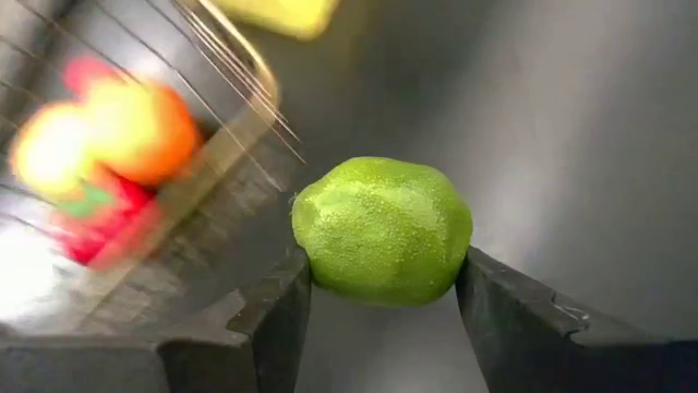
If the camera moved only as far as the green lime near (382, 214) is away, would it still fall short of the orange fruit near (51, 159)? yes
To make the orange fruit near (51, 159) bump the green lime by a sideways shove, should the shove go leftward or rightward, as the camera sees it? rightward
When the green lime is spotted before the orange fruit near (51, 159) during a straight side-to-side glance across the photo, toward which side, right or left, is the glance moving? left
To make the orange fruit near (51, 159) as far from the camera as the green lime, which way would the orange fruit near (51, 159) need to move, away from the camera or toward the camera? toward the camera
